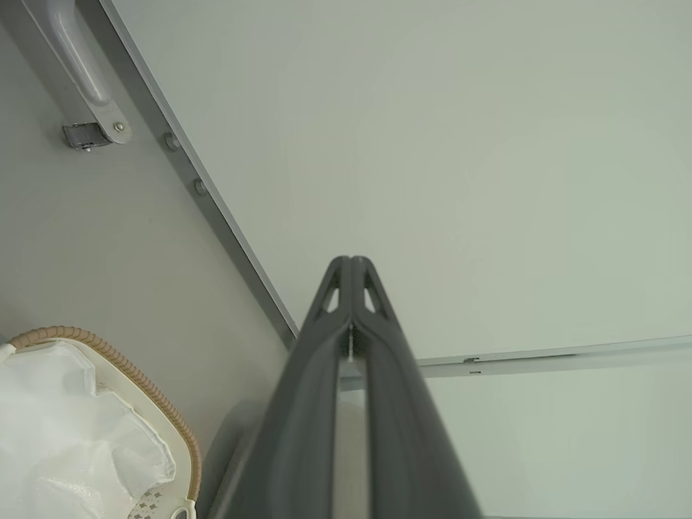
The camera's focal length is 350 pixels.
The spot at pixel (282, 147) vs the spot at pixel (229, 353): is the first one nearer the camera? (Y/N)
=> Y
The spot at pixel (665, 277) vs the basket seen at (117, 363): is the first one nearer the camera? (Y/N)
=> N
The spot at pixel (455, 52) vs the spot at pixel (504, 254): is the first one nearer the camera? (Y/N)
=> Y
